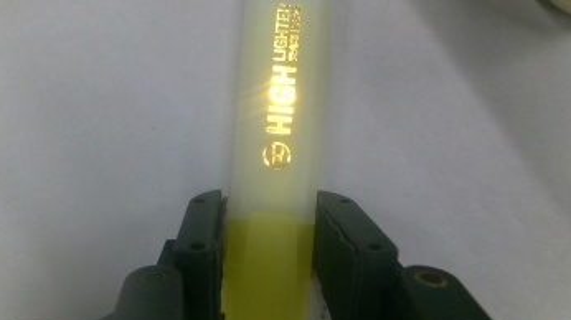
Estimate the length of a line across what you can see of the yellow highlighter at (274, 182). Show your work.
Actual size ≈ 2.0 cm
Edge pixels: (231, 179), (315, 186)
Size in the image = √((315 - 231)² + (186 - 179)²) = 84 px
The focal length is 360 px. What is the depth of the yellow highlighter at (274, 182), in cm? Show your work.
Depth = focal length · actual size / size in the image = 360 · 2.0 / 84 = 8.6 cm
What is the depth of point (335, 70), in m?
0.112
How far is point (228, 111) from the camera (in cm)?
11.2
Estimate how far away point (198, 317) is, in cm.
7.2
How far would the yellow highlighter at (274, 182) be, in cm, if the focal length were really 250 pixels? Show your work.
Depth = focal length · actual size / size in the image = 250 · 2.0 / 84 = 6.0 cm
